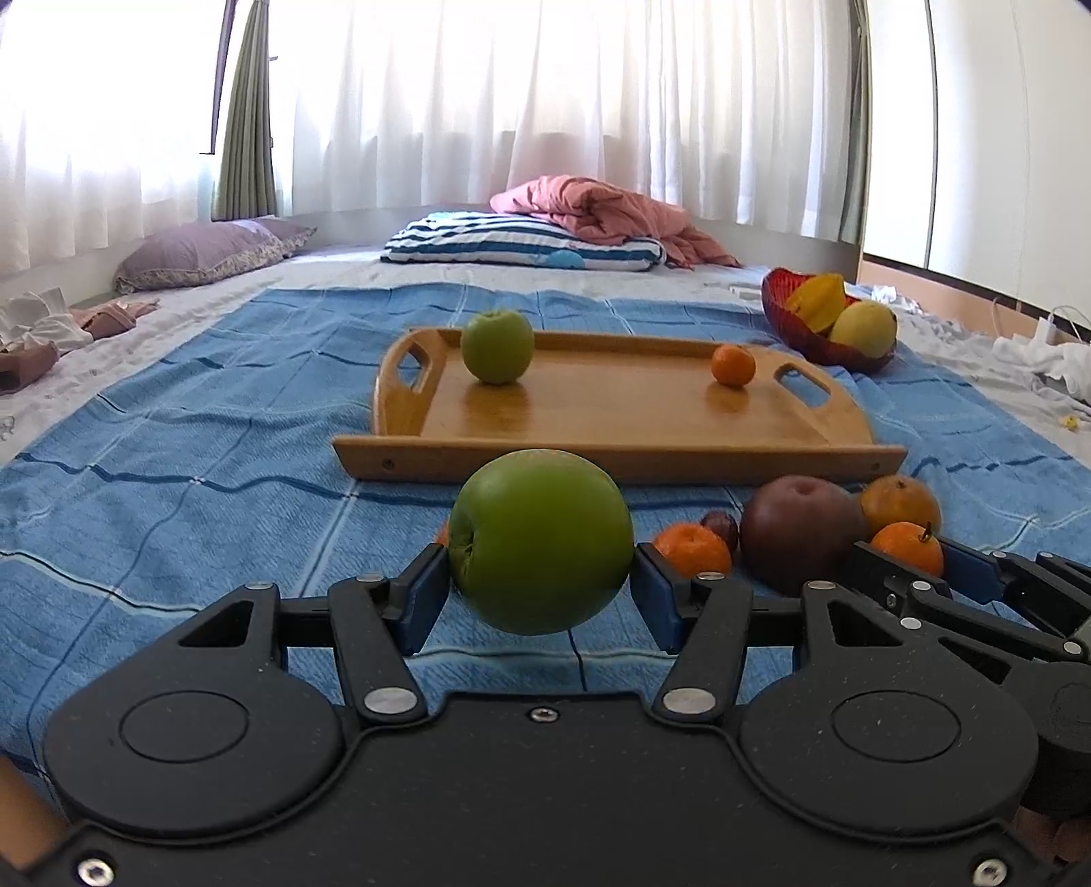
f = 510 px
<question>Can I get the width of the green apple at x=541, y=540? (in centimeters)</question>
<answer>5.2 centimeters</answer>
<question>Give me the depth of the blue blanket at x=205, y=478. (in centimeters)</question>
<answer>25.8 centimeters</answer>
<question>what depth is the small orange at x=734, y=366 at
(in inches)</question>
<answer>16.7 inches</answer>
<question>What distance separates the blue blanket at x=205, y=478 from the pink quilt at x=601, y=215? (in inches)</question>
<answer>44.4 inches</answer>
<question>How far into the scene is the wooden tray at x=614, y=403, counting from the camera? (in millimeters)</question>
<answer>386 millimeters</answer>
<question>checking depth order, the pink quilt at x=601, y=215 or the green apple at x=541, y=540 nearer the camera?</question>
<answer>The green apple</answer>
